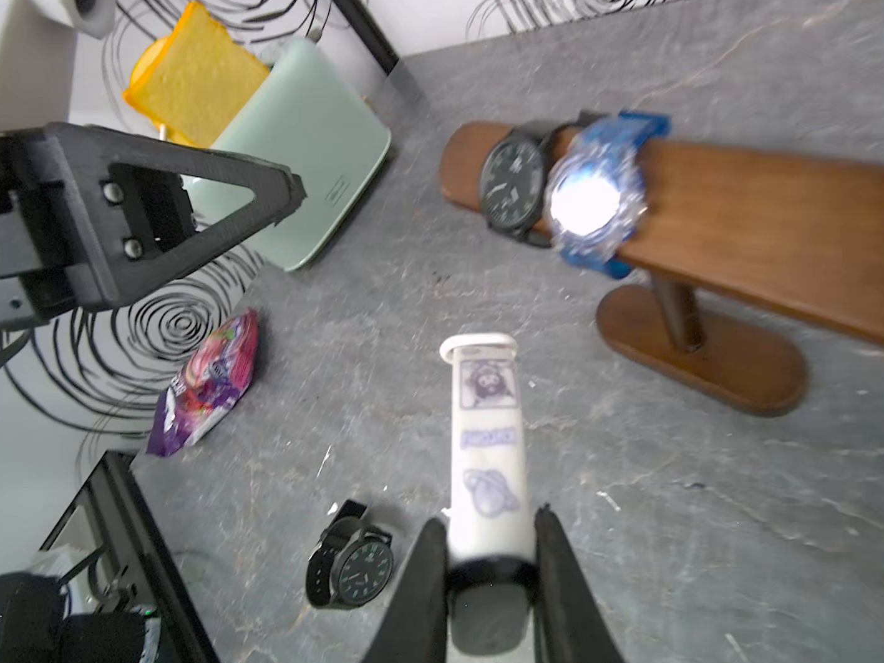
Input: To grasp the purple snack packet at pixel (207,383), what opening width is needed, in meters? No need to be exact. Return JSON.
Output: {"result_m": 0.07}
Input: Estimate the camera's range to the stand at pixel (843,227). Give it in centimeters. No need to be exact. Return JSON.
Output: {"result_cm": 12}
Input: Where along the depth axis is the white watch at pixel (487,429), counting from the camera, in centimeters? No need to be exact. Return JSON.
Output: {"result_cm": 9}
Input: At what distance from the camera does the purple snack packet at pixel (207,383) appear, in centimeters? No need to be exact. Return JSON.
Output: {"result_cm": 48}
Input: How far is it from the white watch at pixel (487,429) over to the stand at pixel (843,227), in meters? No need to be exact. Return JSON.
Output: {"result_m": 0.12}
